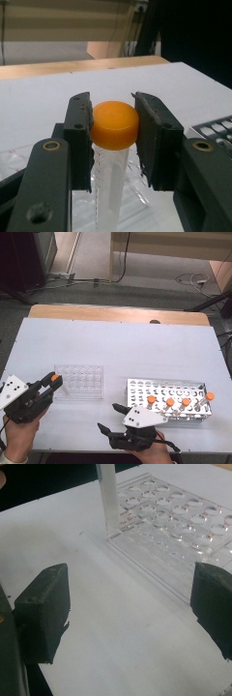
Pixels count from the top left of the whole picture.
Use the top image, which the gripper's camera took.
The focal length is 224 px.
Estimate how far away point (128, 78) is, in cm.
54.3
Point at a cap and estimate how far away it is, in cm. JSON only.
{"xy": [114, 125], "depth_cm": 7.9}
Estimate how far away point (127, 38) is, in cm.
191.5
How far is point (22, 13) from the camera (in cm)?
147.7
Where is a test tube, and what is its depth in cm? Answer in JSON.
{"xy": [111, 159], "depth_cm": 8.8}
